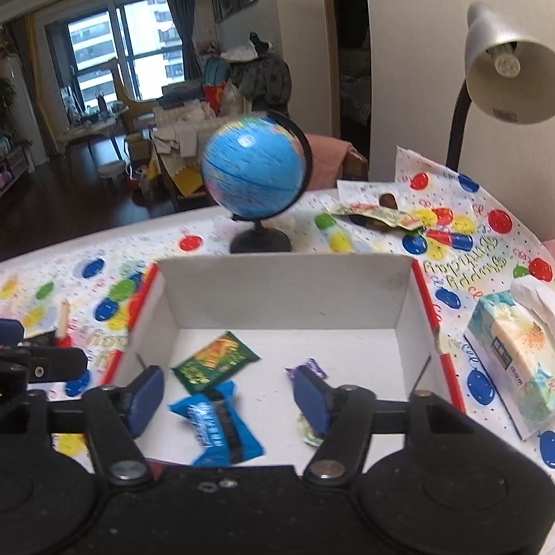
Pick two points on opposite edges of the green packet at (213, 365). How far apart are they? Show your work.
Real span ≈ 8.2 cm
Edges: (184, 385), (244, 345)
Span in pixels = sqrt((244 - 184)^2 + (385 - 345)^2) = 72 px
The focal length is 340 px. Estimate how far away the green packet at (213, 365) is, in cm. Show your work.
Distance from the camera = focal length * real span / span in pixels = 340 * 8.2 / 72 = 38.7 cm
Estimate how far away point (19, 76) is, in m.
3.147
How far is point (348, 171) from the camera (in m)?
0.786
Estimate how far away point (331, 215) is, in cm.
56.2
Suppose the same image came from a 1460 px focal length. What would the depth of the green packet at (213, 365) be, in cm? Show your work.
Distance from the camera = focal length * real span / span in pixels = 1460 * 8.2 / 72 = 166.3 cm
